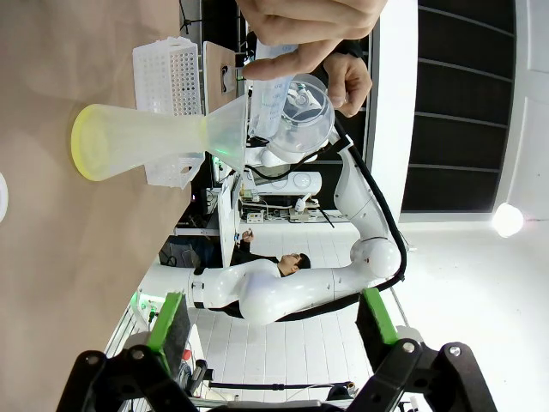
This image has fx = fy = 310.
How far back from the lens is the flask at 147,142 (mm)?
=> 342mm
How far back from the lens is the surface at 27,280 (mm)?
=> 241mm
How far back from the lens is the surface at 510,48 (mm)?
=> 3583mm
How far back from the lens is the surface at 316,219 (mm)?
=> 5117mm
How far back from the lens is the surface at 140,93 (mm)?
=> 496mm
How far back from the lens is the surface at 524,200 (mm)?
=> 4147mm
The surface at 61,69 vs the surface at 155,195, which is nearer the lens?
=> the surface at 61,69
